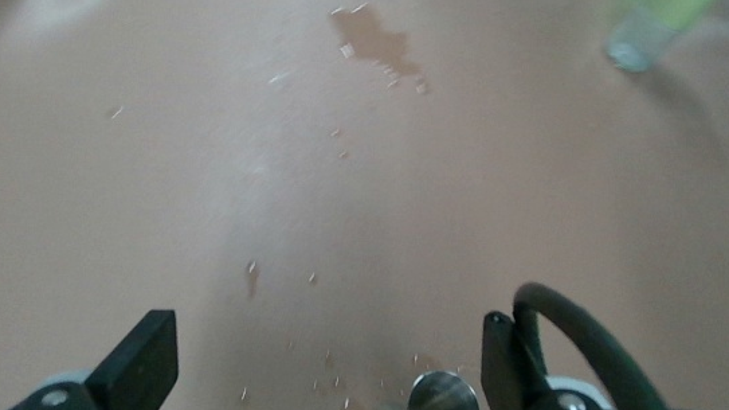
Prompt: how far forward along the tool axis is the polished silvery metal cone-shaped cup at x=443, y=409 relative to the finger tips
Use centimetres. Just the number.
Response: 15.7

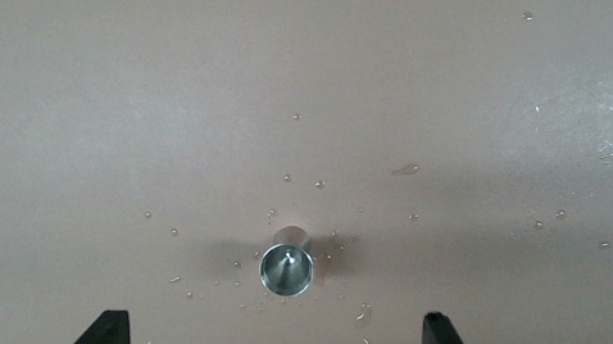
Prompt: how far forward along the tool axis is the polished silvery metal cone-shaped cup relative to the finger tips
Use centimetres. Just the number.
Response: 28.0

